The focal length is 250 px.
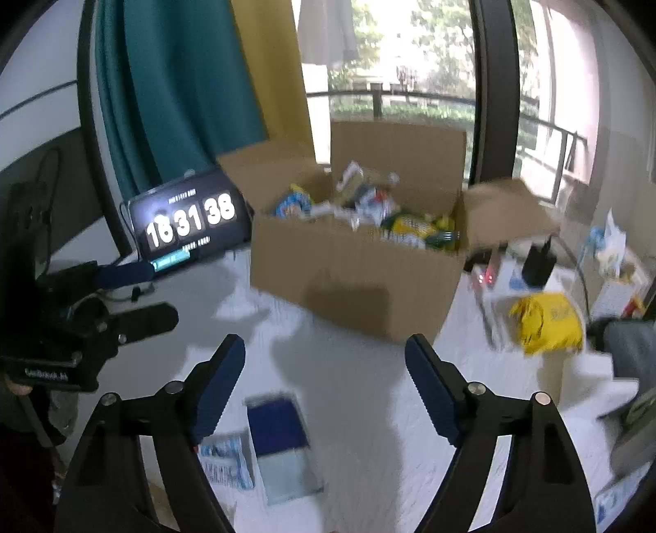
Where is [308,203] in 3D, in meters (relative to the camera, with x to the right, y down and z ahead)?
(-0.025, -0.101, 0.384)

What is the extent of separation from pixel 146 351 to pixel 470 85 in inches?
81.11

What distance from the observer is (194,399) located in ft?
0.216

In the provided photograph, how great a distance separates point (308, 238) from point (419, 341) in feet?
0.688

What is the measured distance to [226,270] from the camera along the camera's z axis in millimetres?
440

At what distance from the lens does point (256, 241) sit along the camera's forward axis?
1.082 feet

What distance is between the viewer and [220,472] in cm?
17.0

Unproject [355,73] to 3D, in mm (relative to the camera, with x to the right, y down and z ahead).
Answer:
(215, -1381, 1387)

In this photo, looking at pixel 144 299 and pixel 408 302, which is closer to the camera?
pixel 408 302

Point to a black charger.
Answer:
[537,262]

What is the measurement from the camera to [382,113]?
1.519 metres

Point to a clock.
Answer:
[189,221]

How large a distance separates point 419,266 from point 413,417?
16.0 centimetres

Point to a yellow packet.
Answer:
(545, 323)

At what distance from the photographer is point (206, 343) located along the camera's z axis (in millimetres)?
310

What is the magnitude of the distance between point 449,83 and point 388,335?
5.938ft

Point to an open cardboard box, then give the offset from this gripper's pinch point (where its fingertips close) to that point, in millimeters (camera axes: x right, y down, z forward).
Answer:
(356,287), offset (35, -15, 153)

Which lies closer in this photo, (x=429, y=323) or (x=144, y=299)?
(x=429, y=323)

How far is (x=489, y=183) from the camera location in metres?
0.344

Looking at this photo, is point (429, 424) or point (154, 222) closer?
point (429, 424)

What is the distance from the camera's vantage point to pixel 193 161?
0.435 meters
